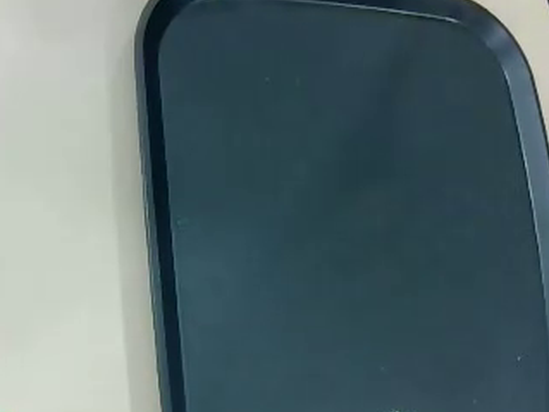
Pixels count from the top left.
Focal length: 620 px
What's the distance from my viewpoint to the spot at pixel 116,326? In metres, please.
0.286
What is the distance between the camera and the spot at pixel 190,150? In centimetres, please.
31.6
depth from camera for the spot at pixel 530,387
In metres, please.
0.362
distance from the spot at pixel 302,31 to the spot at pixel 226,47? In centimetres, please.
4.9
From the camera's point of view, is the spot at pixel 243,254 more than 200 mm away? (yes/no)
yes
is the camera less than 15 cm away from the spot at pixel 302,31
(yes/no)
no
